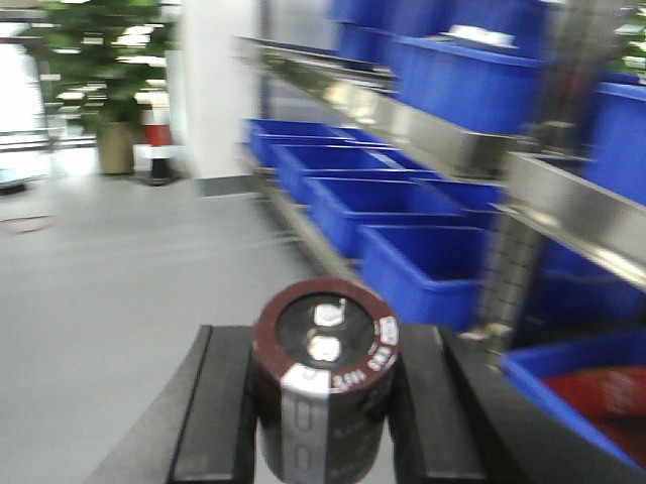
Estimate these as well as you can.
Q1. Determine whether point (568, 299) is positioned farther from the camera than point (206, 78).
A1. No

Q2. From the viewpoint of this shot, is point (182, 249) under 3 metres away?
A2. Yes

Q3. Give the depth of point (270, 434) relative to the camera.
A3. Around 0.10 metres.

